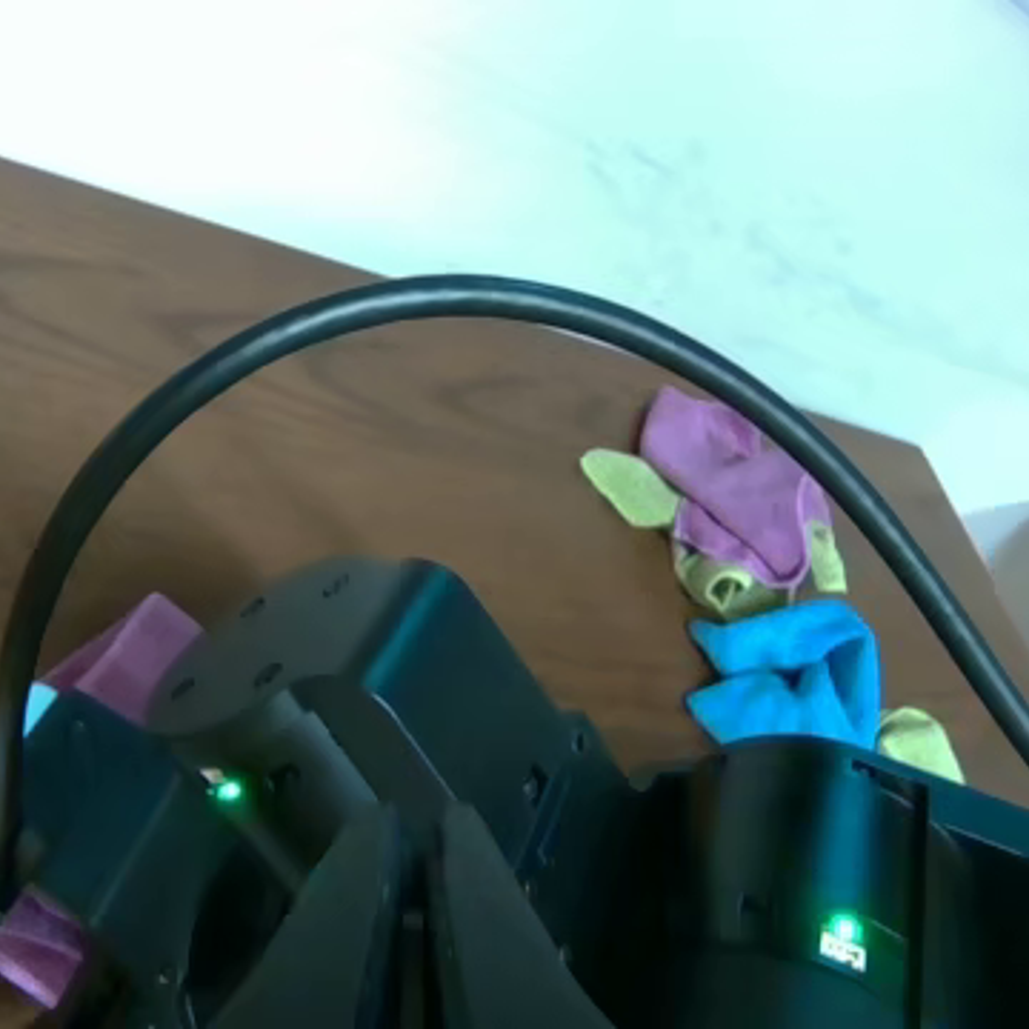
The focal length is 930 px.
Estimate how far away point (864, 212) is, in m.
0.75
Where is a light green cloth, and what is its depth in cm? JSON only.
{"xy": [918, 727], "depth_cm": 66.6}
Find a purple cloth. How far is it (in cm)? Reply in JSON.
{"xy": [753, 501], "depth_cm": 64.6}
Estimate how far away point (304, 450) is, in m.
0.56
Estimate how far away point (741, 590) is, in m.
0.65
